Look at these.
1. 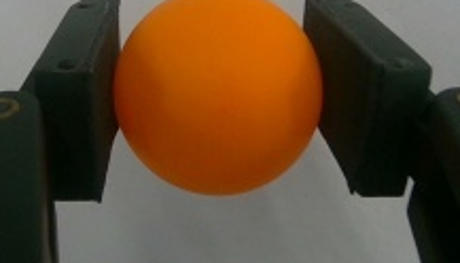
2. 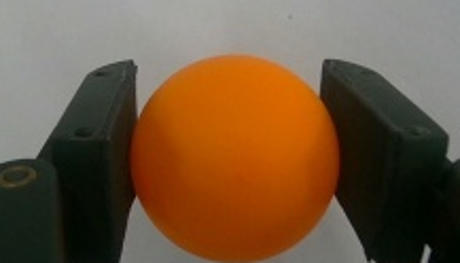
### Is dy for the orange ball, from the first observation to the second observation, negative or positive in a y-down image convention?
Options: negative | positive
positive

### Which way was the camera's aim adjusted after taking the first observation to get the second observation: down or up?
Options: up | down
up

